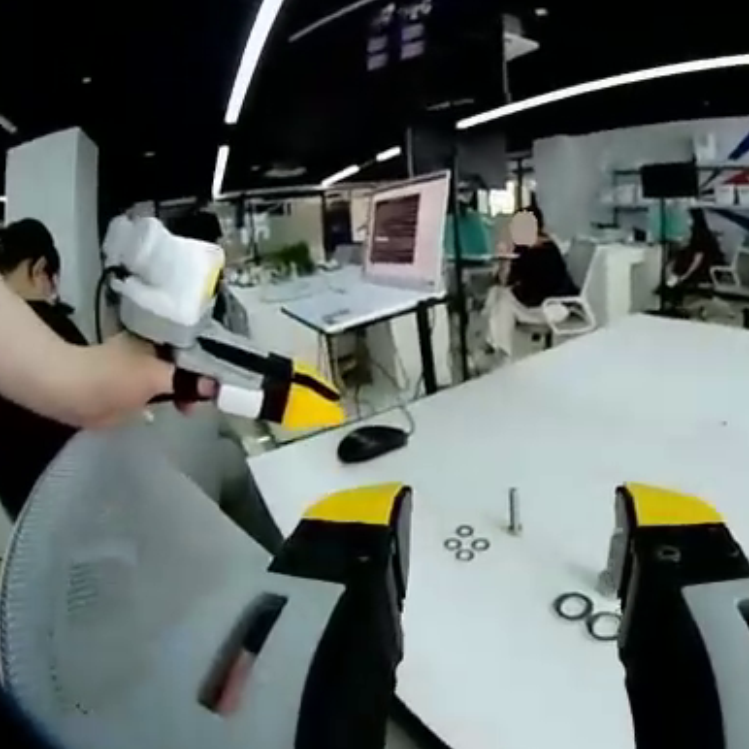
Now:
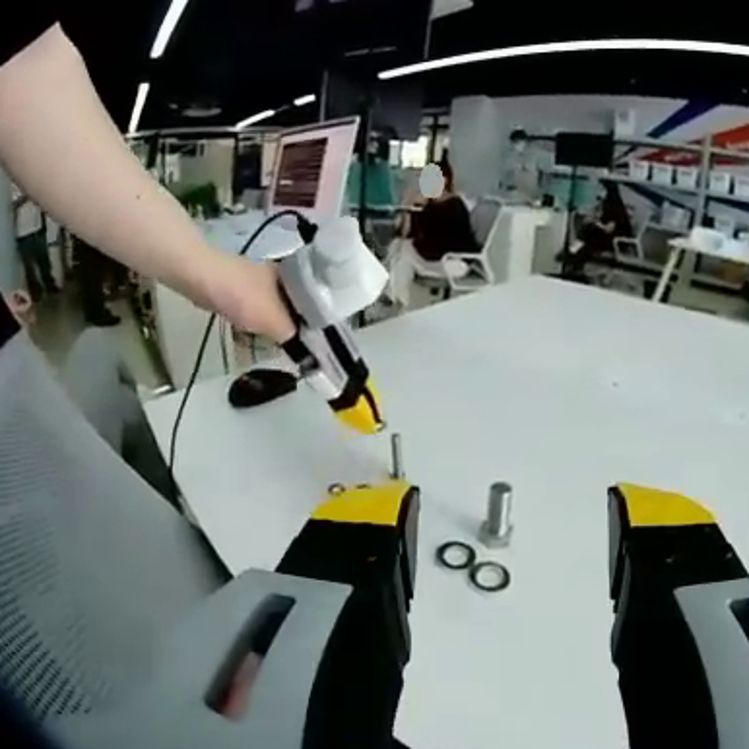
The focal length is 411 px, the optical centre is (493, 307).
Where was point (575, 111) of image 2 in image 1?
[655, 141]
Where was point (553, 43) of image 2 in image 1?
[623, 75]
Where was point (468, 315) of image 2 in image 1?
[567, 360]
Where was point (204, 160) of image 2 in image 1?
[293, 218]
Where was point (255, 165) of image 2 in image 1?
[344, 222]
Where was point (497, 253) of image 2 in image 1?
[596, 294]
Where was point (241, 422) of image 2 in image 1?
[349, 476]
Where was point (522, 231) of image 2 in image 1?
[618, 270]
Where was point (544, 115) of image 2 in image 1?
[626, 148]
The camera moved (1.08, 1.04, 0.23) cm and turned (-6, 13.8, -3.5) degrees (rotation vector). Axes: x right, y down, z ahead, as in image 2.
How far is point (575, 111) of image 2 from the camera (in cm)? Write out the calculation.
Same point in image 1: (655, 141)
Lens distortion: too large to triangulate
Depth ≈ 531.7 cm
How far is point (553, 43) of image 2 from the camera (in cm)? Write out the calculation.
Same point in image 1: (623, 75)
Lens distortion: too large to triangulate
Depth ≈ 390.9 cm
